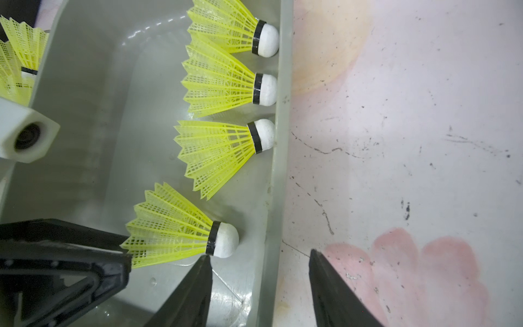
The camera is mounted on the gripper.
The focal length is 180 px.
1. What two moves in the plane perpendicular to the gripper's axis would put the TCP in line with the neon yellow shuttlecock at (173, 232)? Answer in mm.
66 mm to the left, 20 mm down.
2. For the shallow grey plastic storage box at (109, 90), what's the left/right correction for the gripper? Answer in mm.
193 mm to the left.
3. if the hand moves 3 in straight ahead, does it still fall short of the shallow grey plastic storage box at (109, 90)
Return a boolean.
True
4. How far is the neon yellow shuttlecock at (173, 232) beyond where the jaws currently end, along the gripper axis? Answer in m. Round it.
About 0.04 m.
